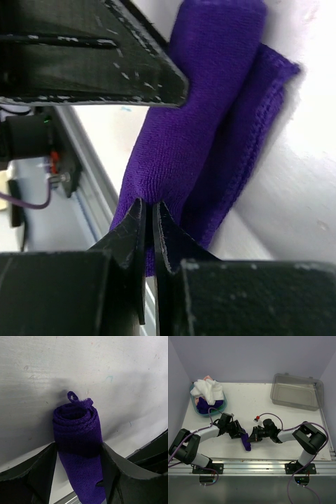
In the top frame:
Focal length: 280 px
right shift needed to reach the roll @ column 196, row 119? yes
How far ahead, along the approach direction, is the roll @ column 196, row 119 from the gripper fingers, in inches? 0.8
